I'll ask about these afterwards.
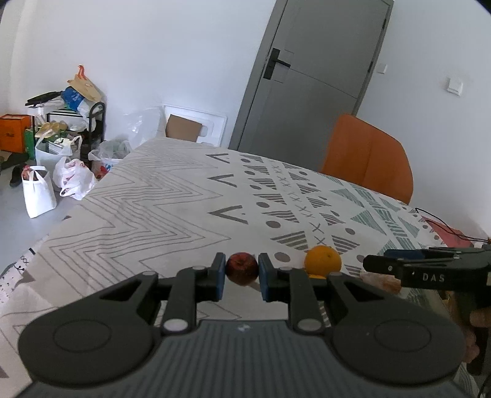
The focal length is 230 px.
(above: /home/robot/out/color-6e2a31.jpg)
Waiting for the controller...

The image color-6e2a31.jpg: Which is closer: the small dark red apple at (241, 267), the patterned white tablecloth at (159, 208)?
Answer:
The small dark red apple
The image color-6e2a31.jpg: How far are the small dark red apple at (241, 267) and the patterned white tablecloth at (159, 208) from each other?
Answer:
15.1 cm
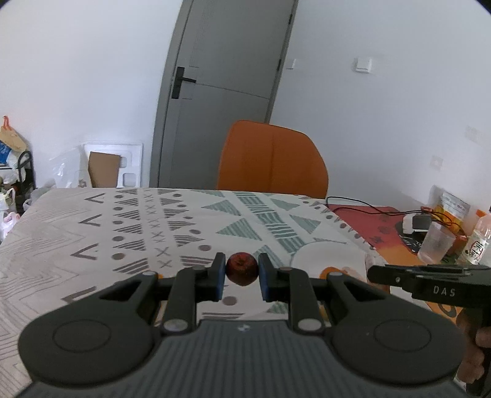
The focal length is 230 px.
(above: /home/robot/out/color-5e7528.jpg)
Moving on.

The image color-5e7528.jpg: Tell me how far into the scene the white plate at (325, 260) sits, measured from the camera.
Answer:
34.4 cm
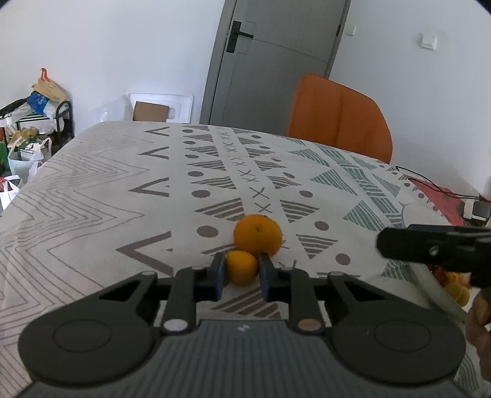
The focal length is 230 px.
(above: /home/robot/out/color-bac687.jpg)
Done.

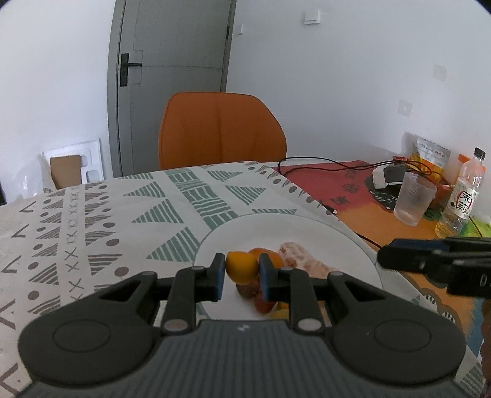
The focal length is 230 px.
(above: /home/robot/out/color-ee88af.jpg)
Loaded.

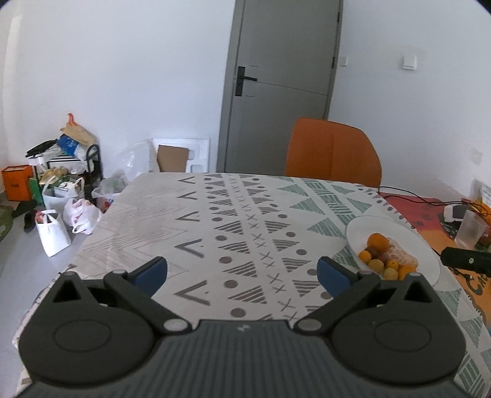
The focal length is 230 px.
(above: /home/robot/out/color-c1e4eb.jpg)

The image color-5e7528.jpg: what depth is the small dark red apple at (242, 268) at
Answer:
12.9 cm
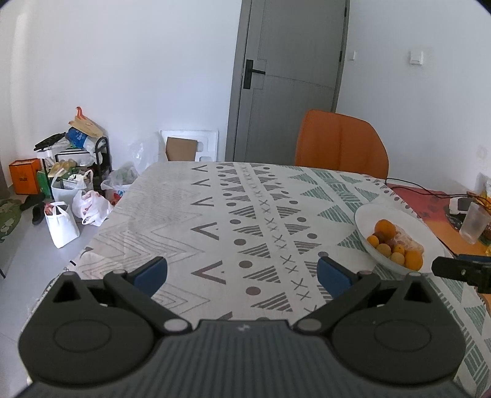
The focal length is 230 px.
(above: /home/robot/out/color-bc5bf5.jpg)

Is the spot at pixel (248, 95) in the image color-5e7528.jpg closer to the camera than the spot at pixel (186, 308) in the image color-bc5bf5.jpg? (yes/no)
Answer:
No
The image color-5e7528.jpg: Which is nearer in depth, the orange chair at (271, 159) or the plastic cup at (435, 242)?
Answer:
The plastic cup
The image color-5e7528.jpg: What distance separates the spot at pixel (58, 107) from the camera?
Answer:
109.9 cm
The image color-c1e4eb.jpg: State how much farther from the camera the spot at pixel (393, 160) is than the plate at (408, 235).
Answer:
70.3 cm
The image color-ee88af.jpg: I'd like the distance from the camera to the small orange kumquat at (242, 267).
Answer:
13.3 cm
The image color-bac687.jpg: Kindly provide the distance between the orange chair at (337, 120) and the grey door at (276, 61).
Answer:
96.5 cm
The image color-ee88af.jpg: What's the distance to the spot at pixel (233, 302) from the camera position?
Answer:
21.0 cm
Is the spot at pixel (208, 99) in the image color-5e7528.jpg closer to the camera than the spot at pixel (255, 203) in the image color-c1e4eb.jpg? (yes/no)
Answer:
No
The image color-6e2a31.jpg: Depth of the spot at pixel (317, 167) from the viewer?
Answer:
182.3 cm
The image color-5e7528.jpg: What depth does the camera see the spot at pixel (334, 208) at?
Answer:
64.4 cm
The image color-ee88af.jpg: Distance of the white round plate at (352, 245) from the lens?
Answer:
27.2 cm
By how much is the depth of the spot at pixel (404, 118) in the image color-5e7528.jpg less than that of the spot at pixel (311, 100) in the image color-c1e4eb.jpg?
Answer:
92.5 cm
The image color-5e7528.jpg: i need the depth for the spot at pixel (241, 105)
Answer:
165.5 cm
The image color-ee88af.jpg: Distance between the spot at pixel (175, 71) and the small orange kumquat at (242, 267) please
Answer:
165.7 cm
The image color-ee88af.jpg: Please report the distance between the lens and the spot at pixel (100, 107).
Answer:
122.3 cm
